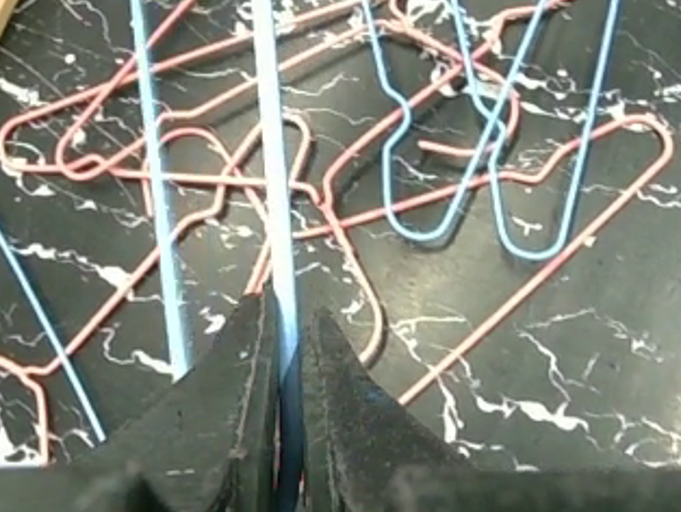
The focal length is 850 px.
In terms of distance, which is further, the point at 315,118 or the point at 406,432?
the point at 315,118

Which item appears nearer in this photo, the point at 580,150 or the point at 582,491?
the point at 582,491

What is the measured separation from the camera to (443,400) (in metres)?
0.47

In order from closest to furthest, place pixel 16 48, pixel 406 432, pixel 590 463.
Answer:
pixel 406 432
pixel 590 463
pixel 16 48

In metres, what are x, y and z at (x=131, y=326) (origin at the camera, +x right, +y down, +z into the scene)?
(-0.127, 0.042, 0.512)

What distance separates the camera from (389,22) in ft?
1.68

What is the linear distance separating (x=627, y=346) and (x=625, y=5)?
195mm

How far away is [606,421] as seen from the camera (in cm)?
45.5

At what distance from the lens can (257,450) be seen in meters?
0.09

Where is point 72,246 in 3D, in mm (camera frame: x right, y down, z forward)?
(-168, -6, 527)

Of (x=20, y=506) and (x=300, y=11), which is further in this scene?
(x=300, y=11)

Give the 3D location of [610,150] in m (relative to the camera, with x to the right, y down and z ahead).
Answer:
(0.150, -0.059, 0.479)

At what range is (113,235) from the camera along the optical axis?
0.52 meters

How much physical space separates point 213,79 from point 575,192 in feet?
0.75

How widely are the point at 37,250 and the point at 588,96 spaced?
13.66 inches

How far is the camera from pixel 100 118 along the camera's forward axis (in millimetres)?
539

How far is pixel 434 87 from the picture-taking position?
1.610ft

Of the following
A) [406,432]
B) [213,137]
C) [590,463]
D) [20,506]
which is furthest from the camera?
[213,137]

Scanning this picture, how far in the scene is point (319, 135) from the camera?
51.1cm

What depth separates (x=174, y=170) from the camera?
1.720 ft

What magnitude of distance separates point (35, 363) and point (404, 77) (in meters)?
0.28

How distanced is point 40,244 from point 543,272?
308 mm
